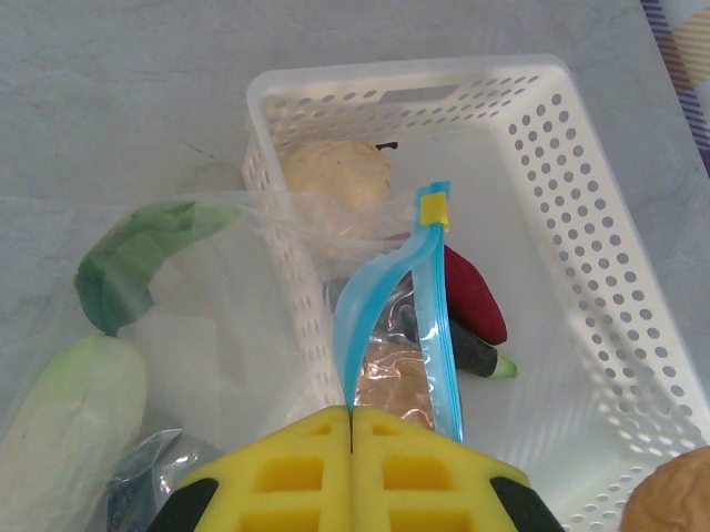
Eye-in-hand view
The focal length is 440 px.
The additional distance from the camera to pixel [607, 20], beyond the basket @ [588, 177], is 0.177 m.
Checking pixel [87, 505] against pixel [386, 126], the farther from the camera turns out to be pixel [386, 126].
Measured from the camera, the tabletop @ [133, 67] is 0.283 m away.
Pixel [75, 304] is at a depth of 0.240 m.
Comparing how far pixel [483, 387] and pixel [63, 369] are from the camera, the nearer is pixel [63, 369].
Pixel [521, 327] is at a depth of 0.357 m.
